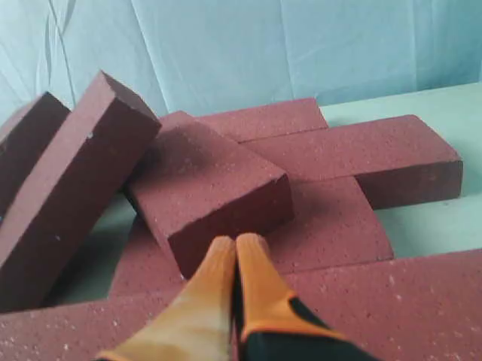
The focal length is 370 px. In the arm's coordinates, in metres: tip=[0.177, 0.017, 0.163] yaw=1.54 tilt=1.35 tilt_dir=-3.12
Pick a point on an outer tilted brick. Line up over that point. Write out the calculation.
Outer tilted brick: at (22, 136)
Where the gripper would land: below the picture
Error right in the picture ≈ -0.279 m
Error up in the picture ≈ 0.315 m
Picture right, in the arm's axes = (cos(yaw), sin(yaw)) = (cos(1.54), sin(1.54)) = (0.031, 1.000)
Picture up, in the arm's axes = (-sin(yaw), cos(yaw)) = (-1.000, 0.031)
Move = error right · picture right + error up · picture up = -0.279 · (0.031, 1.000) + 0.315 · (-1.000, 0.031) = (-0.324, -0.269) m
New position = tip + move = (0.177, 0.017) + (-0.324, -0.269) = (-0.147, -0.252) m
Distance to move = √((-0.324)² + (-0.269)²) = 0.421 m
Lined up before moving (within 0.02 m)? 0.421 ≥ 0.02, so no
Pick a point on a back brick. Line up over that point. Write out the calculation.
Back brick: at (264, 120)
Where the gripper would land: below the picture
Error right in the picture ≈ 0.008 m
Error up in the picture ≈ 0.404 m
Picture right, in the arm's axes = (cos(yaw), sin(yaw)) = (cos(1.54), sin(1.54)) = (0.031, 1.000)
Picture up, in the arm's axes = (-sin(yaw), cos(yaw)) = (-1.000, 0.031)
Move = error right · picture right + error up · picture up = 0.008 · (0.031, 1.000) + 0.404 · (-1.000, 0.031) = (-0.404, 0.021) m
New position = tip + move = (0.177, 0.017) + (-0.404, 0.021) = (-0.227, 0.038) m
Distance to move = √((-0.404)² + 0.021²) = 0.405 m
Lined up before moving (within 0.02 m)? 0.405 ≥ 0.02, so no
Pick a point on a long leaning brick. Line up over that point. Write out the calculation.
Long leaning brick: at (75, 189)
Where the gripper would land: below the picture
Error right in the picture ≈ -0.163 m
Error up in the picture ≈ 0.183 m
Picture right, in the arm's axes = (cos(yaw), sin(yaw)) = (cos(1.54), sin(1.54)) = (0.031, 1.000)
Picture up, in the arm's axes = (-sin(yaw), cos(yaw)) = (-1.000, 0.031)
Move = error right · picture right + error up · picture up = -0.163 · (0.031, 1.000) + 0.183 · (-1.000, 0.031) = (-0.188, -0.157) m
New position = tip + move = (0.177, 0.017) + (-0.188, -0.157) = (-0.011, -0.140) m
Distance to move = √((-0.188)² + (-0.157)²) = 0.245 m
Lined up before moving (within 0.02 m)? 0.245 ≥ 0.02, so no
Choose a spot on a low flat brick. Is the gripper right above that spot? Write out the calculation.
Low flat brick: at (331, 218)
Where the gripper would land: below the picture
Error right in the picture ≈ 0.056 m
Error up in the picture ≈ 0.170 m
Picture right, in the arm's axes = (cos(yaw), sin(yaw)) = (cos(1.54), sin(1.54)) = (0.031, 1.000)
Picture up, in the arm's axes = (-sin(yaw), cos(yaw)) = (-1.000, 0.031)
Move = error right · picture right + error up · picture up = 0.056 · (0.031, 1.000) + 0.170 · (-1.000, 0.031) = (-0.168, 0.061) m
New position = tip + move = (0.177, 0.017) + (-0.168, 0.061) = (0.009, 0.078) m
Distance to move = √((-0.168)² + 0.061²) = 0.179 m
Lined up (within 0.02 m)? 0.179 ≥ 0.02, so no
